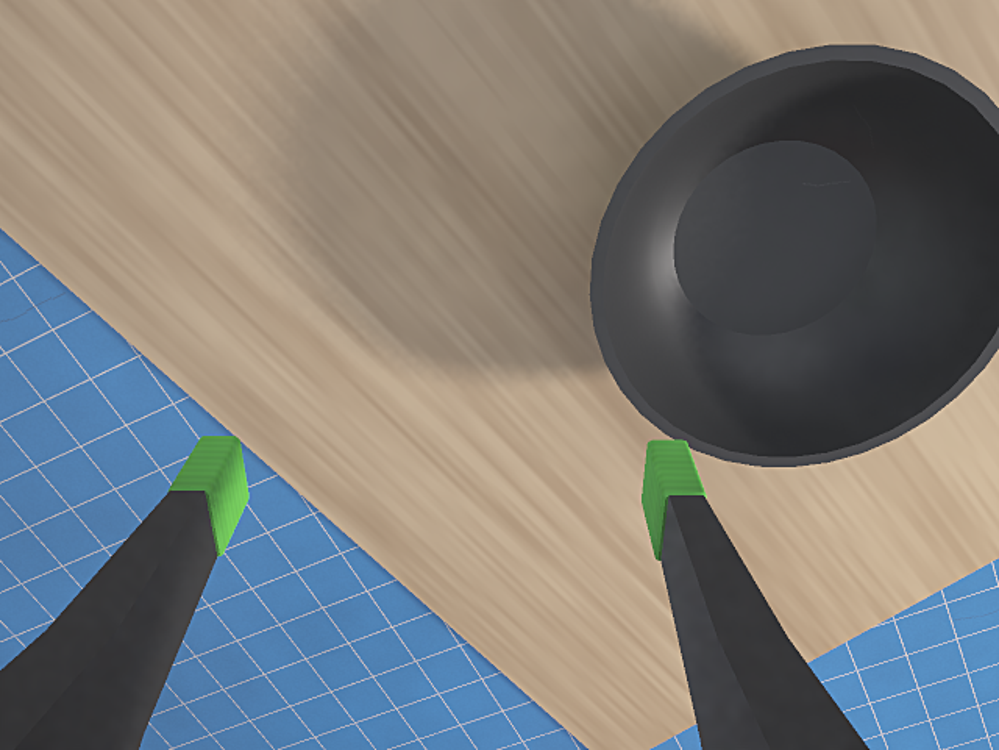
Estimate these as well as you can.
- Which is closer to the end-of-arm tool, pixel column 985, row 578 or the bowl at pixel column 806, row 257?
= bowl
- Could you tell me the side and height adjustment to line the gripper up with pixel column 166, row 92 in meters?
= left by 0.072, then up by 0.050
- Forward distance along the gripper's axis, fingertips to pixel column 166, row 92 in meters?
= 0.087
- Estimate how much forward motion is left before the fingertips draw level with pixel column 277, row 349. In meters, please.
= 0.085
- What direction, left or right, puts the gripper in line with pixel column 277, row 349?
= left
